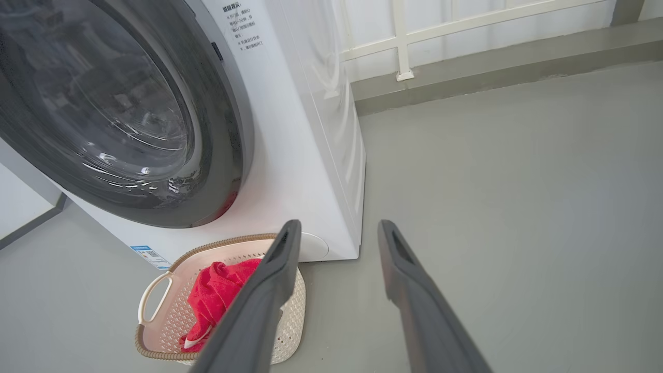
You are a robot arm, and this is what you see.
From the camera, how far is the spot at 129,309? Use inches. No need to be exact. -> Close to 28 inches.
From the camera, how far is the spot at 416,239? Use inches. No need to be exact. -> Close to 23 inches.
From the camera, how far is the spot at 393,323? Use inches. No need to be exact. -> Close to 18 inches.
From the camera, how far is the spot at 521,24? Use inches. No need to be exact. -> Close to 39 inches.
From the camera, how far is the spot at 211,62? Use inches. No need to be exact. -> Close to 11 inches.
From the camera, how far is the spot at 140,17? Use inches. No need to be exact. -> Close to 10 inches.
